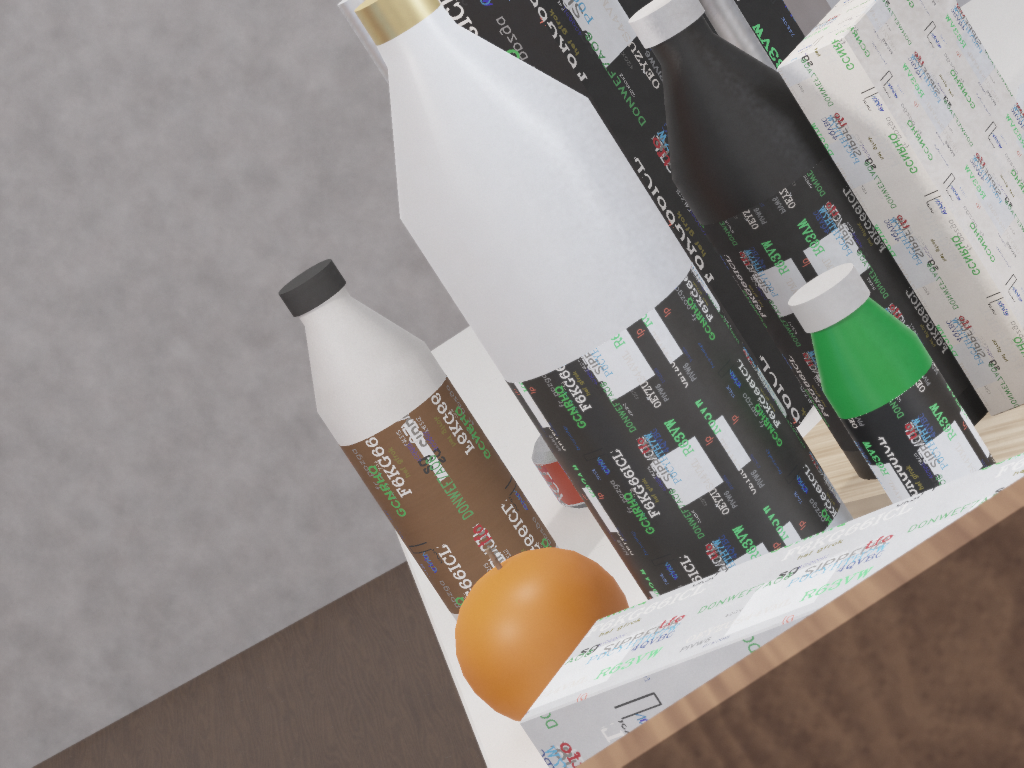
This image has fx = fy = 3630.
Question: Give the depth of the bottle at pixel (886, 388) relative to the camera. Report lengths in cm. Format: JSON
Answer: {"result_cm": 142}

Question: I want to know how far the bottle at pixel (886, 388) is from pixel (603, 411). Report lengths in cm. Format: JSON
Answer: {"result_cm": 11}

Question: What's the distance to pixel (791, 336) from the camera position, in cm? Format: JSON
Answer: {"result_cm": 154}

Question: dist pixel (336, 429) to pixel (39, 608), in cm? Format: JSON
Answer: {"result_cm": 369}

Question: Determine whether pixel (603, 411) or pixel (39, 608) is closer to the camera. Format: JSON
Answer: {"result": "pixel (603, 411)"}

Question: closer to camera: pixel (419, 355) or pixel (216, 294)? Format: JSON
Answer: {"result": "pixel (419, 355)"}

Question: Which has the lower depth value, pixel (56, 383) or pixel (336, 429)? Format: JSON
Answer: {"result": "pixel (336, 429)"}

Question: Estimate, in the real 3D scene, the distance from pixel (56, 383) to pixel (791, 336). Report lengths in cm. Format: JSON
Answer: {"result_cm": 376}

